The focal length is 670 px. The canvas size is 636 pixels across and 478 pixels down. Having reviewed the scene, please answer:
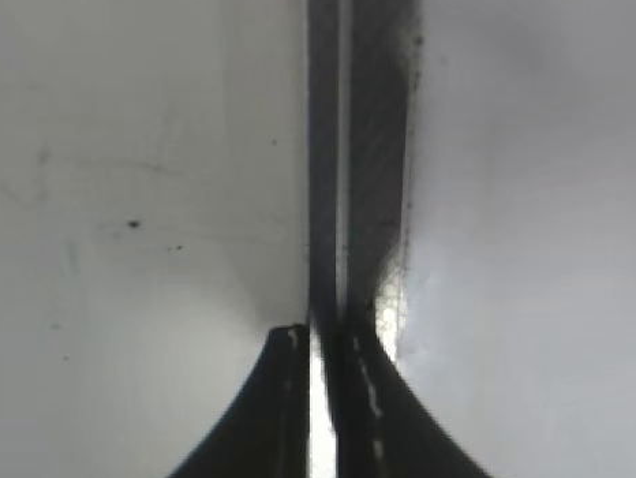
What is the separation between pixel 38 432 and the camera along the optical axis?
127 mm

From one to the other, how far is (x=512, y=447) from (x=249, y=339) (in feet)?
0.17

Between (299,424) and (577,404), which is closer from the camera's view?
(299,424)

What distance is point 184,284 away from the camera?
0.11m

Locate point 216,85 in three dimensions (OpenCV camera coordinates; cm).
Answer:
(-1.5, -2.2, 9.7)

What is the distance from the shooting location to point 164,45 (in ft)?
0.31

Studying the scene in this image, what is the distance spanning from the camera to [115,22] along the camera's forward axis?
9.4 centimetres

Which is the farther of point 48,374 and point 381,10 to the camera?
point 48,374

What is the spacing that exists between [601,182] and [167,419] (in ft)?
0.28

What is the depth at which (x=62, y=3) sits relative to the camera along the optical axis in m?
0.09

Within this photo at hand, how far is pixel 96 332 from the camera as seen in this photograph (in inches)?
4.62

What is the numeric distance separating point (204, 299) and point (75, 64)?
0.143ft

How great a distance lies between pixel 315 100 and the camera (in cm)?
9.7

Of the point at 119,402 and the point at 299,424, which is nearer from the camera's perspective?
the point at 299,424

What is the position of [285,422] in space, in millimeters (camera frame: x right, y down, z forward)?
(-4, 23, 87)

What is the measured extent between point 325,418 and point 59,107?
0.227 feet

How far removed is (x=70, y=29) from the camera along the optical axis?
0.09m

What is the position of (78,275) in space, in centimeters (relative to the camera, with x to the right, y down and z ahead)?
(-4.0, 0.6, 11.2)

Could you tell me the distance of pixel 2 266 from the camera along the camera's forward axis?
0.11m
